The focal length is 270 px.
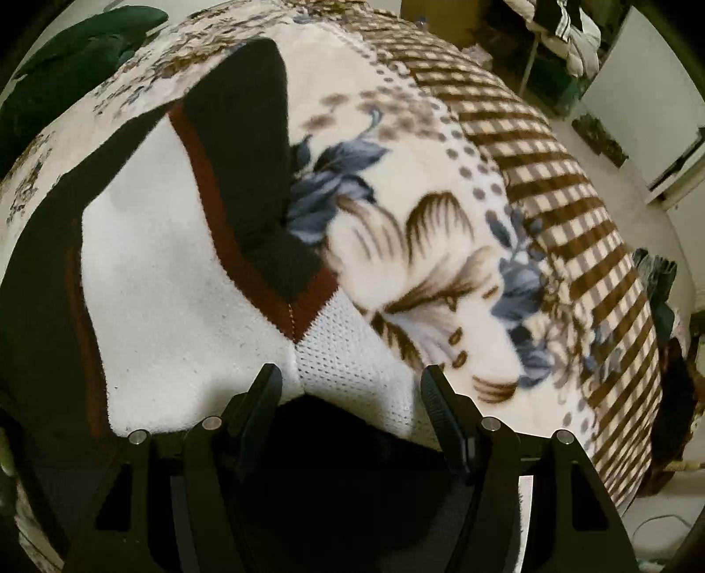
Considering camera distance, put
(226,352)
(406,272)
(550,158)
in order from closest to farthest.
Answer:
(226,352)
(406,272)
(550,158)

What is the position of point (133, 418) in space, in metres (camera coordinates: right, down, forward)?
(-0.127, 0.069, 0.111)

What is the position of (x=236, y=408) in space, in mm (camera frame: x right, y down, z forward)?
(-37, 35, 79)

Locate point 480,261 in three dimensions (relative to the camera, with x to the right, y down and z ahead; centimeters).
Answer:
(8.8, -2.7, 16.8)

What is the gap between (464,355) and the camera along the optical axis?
0.503ft

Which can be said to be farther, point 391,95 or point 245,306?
point 391,95

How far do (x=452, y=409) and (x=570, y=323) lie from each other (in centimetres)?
15.9

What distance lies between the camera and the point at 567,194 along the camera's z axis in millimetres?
193

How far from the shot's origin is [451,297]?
0.162m

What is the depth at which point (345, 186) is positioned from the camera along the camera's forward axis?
179mm

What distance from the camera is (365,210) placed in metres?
0.174

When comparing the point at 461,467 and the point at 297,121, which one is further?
the point at 297,121

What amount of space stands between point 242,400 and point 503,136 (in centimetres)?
29.9

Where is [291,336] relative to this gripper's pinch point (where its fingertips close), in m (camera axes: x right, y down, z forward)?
(-0.030, -0.019, 0.001)

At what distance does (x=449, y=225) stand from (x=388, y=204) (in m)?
0.044

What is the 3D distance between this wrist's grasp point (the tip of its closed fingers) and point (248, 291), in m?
0.068

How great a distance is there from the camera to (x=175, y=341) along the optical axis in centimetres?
12.8

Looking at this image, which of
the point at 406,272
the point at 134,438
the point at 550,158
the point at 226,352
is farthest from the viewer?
the point at 550,158

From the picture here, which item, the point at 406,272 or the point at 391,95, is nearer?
the point at 406,272

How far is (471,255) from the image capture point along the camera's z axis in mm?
169

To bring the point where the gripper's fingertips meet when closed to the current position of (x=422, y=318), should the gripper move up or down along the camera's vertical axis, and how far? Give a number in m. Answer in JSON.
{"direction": "up", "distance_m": 0.026}

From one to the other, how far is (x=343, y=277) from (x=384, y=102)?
7.23 inches

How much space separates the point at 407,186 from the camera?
7.12 inches

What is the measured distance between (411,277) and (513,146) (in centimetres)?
19.0

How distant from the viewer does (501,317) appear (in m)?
0.159

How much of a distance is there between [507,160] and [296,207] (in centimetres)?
19.3

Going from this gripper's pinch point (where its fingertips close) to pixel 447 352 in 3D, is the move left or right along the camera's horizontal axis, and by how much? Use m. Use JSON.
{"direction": "right", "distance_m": 0.057}
